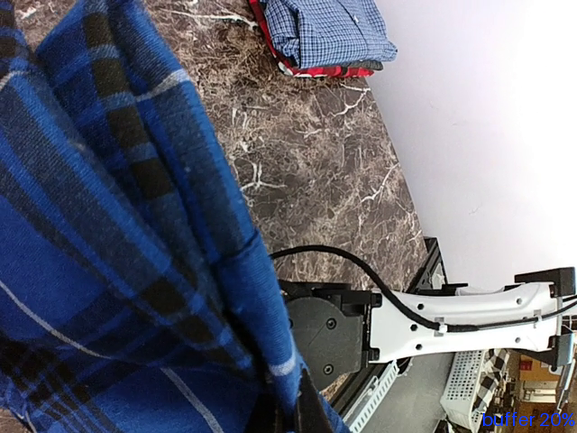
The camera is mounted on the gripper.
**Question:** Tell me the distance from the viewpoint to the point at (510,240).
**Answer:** The distance from the camera to the point at (510,240) is 61.0 centimeters.

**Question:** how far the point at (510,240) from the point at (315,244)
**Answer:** The real-world distance between the point at (510,240) and the point at (315,244) is approximately 54.4 centimeters.

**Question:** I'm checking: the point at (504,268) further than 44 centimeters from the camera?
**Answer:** Yes.

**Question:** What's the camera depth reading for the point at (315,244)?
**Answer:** Relative to the camera, the point at (315,244) sits at a depth of 42.8 centimeters.

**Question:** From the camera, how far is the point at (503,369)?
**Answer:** The camera sees the point at (503,369) at a depth of 76.0 centimeters.

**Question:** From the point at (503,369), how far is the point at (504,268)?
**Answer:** As the crow flies, the point at (503,369) to the point at (504,268) is 42.4 centimeters.

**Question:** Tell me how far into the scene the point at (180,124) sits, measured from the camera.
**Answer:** The photo places the point at (180,124) at a depth of 6.8 centimeters.

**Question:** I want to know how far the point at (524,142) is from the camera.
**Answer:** The depth of the point at (524,142) is 50.0 centimeters.

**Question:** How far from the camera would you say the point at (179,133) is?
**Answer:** By my estimate, the point at (179,133) is 6.9 centimeters from the camera.

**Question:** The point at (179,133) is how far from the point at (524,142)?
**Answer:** The Euclidean distance from the point at (524,142) to the point at (179,133) measures 70.5 centimeters.

